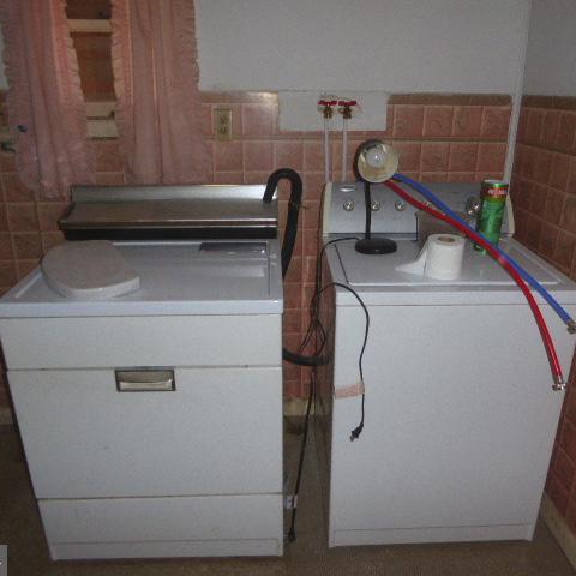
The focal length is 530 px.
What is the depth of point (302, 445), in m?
1.857
